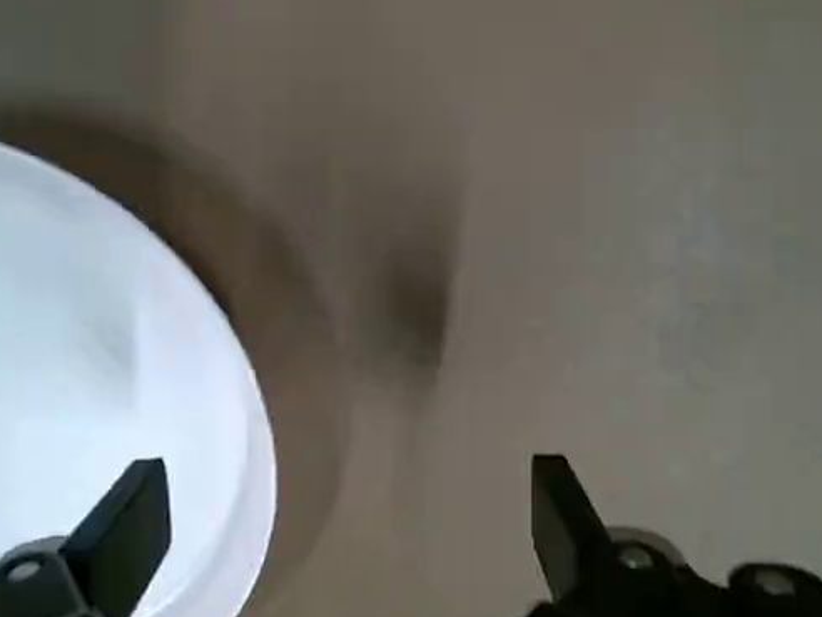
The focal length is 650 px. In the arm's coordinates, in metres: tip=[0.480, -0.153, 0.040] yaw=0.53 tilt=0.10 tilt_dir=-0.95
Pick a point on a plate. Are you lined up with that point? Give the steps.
Plate: pixel (42, 348)
Going straight down, the gripper lands at: (362, 392)
Error right in the picture ≈ -0.094 m
Error up in the picture ≈ 0.015 m
Picture right, in the arm's axes = (cos(yaw), sin(yaw)) = (cos(0.53), sin(0.53)) = (0.863, 0.506)
Picture up, in the arm's axes = (-sin(yaw), cos(yaw)) = (-0.506, 0.863)
Move = error right × picture right + error up × picture up = -0.094 × (0.863, 0.506) + 0.015 × (-0.506, 0.863) = (-0.089, -0.035) m
New position = tip + move = (0.480, -0.153) + (-0.089, -0.035) = (0.391, -0.188) m
Distance to move = √((-0.089)² + (-0.035)²) = 0.096 m
Lined up (within 0.02 m)? 0.096 ≥ 0.02, so no
